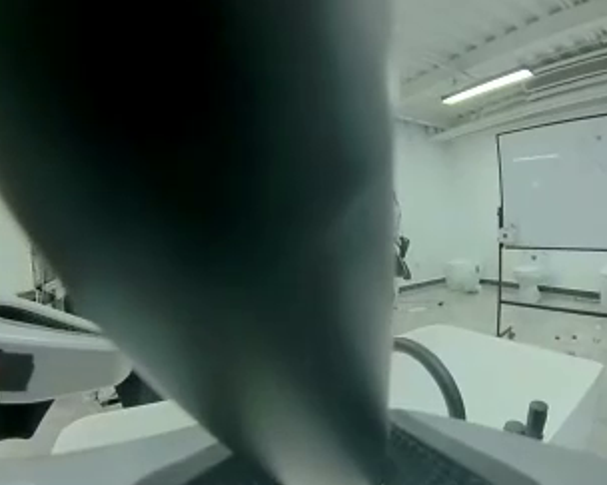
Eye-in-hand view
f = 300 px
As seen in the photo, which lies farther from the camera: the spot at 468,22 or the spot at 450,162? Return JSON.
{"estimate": "spot at 450,162"}

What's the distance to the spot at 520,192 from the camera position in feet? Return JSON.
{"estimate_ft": 5.9}

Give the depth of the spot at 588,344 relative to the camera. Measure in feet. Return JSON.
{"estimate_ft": 4.9}

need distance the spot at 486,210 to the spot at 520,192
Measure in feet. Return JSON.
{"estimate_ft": 7.6}

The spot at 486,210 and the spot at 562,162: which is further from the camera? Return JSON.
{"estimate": "spot at 486,210"}

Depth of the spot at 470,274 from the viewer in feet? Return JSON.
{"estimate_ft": 12.1}

